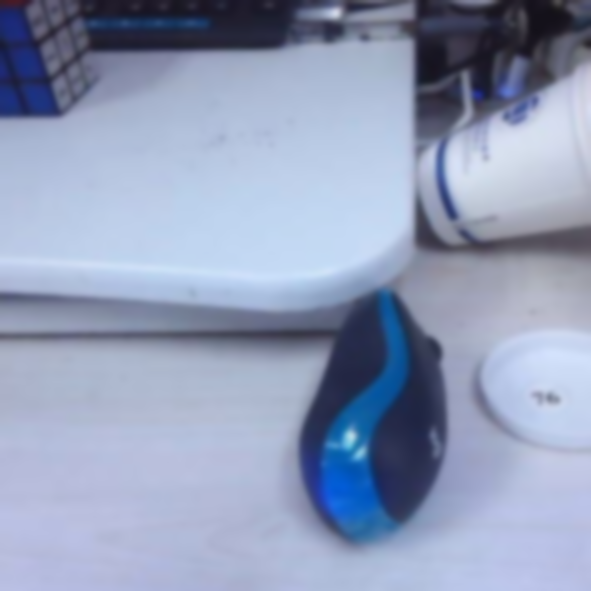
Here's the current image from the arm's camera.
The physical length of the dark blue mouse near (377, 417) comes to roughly 81mm.
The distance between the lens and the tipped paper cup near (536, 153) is 346mm.
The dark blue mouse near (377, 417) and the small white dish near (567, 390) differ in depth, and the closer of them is the dark blue mouse.
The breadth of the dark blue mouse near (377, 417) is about 48mm.
